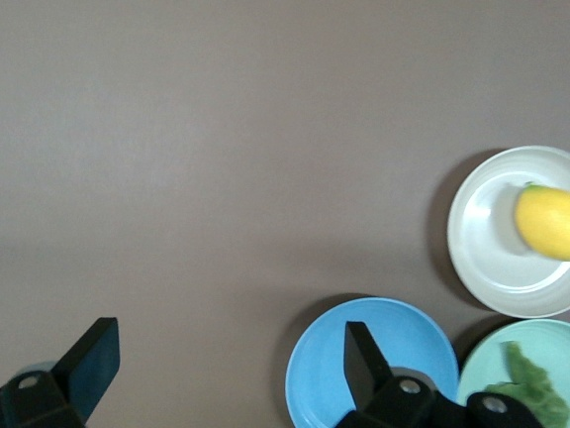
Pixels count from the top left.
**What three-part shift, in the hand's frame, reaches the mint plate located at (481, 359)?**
271 mm to the right, 153 mm down and 266 mm forward.

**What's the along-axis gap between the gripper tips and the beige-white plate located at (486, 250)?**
Looks like 286 mm.

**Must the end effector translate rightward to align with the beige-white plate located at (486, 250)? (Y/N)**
Y

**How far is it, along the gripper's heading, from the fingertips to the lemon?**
Roughly 252 mm.

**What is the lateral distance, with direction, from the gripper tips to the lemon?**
Roughly 322 mm to the right for the lemon.

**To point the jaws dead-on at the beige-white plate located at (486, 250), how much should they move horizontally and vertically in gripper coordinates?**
Shift 282 mm to the right and 29 mm down.

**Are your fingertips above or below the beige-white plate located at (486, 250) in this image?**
In the image, the fingertips are below the beige-white plate located at (486, 250).

